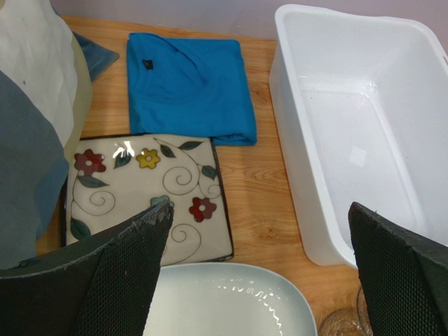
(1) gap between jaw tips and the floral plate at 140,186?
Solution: It measures 348 mm.
